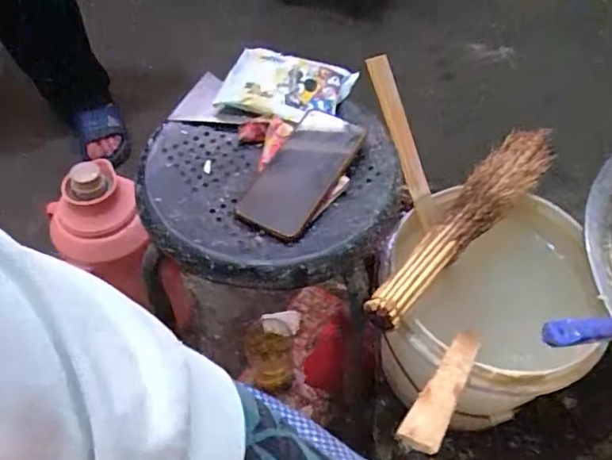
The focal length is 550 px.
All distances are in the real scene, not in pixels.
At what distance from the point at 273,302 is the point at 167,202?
0.487 m

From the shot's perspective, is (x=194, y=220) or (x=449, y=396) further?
(x=194, y=220)

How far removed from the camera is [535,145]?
2.237 feet

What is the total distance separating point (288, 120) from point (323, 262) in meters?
0.190

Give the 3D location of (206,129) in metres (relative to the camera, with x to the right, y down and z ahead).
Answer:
(-0.120, -0.121, 0.658)

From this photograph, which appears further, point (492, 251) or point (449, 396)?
point (492, 251)

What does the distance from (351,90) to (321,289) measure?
474mm

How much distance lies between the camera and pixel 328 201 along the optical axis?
57.4cm

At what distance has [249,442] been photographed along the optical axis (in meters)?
0.219

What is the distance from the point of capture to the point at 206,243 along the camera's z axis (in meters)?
0.556

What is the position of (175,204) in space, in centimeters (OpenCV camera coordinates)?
(-14.1, -2.8, 58.8)

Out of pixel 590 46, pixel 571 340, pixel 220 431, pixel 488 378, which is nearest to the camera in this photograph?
pixel 220 431

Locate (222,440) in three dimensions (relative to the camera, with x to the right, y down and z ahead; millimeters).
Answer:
(-31, 78, 202)

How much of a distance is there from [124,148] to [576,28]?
137.0 centimetres

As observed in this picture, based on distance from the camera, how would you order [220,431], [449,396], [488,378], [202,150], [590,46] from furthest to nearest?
[590,46] → [202,150] → [488,378] → [449,396] → [220,431]

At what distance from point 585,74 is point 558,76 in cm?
7.7

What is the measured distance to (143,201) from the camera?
1.900ft

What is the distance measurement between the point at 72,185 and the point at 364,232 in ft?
1.369

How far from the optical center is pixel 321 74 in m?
0.658

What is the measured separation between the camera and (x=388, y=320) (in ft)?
1.819

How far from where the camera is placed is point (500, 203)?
0.636 meters

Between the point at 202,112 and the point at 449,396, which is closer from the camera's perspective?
the point at 449,396

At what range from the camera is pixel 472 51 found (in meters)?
1.538
